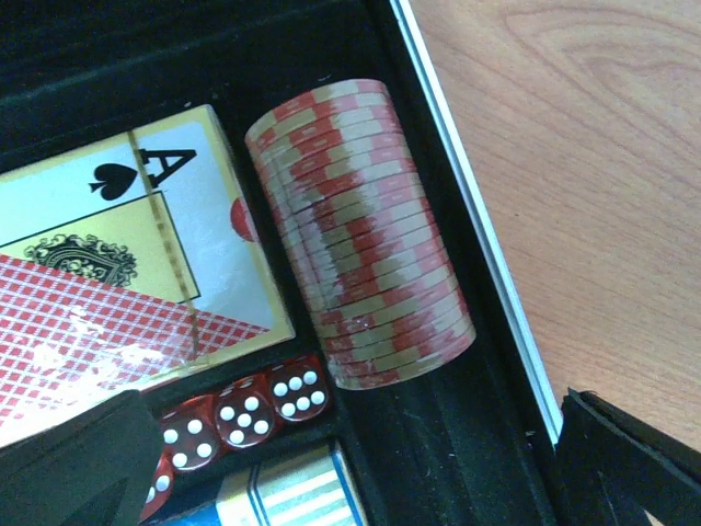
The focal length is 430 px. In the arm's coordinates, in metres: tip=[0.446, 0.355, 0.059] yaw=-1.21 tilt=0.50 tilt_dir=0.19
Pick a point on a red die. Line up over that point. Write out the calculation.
Red die: pixel (300, 391)
Going straight down, the gripper lands at: (351, 397)
Gap right in the picture ~ -0.013 m
Gap up in the picture ~ 0.000 m
Picture right, in the arm's axes = (cos(yaw), sin(yaw)) = (cos(-1.21), sin(-1.21)) = (0.353, -0.936)
Picture up, in the arm's axes = (-sin(yaw), cos(yaw)) = (0.936, 0.353)
Move = gap right * picture right + gap up * picture up = -0.013 * (0.353, -0.936) + 0.000 * (0.936, 0.353) = (-0.005, 0.012) m
Target = tip + move = (0.446, 0.355) + (-0.005, 0.012) = (0.441, 0.367) m
Length of the move = sqrt((-0.005)**2 + 0.012**2) = 0.013 m
Lined up to begin with (within 0.02 m)? 0.013 < 0.02, so yes
